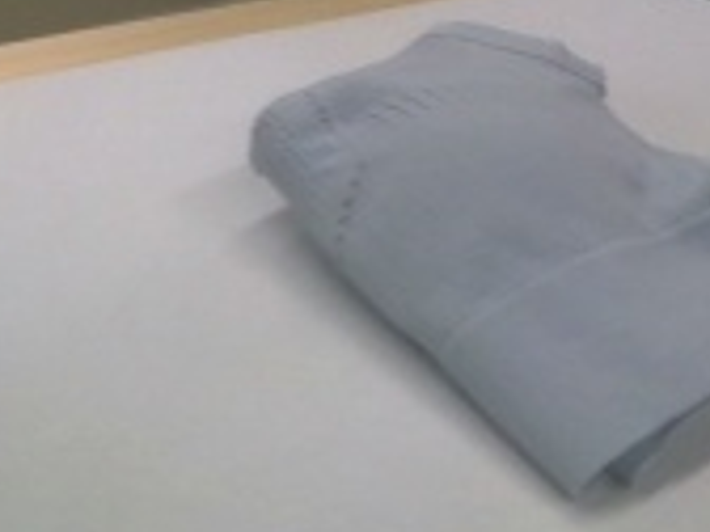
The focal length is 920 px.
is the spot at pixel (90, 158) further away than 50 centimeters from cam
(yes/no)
no
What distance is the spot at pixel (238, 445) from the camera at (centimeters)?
approximately 24.9 centimeters
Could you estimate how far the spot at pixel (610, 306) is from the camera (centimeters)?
approximately 27.1 centimeters
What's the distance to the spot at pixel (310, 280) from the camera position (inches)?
approximately 12.4 inches
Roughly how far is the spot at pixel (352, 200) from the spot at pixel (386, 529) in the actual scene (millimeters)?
approximately 107 millimeters
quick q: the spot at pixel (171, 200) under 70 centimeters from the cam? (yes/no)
yes
